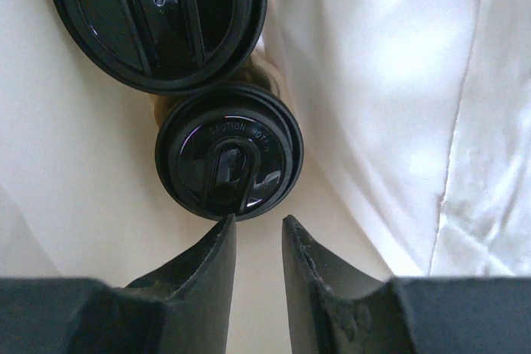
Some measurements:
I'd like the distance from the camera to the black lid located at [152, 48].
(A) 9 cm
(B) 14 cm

(B)

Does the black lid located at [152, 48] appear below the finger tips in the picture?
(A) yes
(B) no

(B)

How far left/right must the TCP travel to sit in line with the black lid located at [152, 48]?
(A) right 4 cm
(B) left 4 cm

(B)

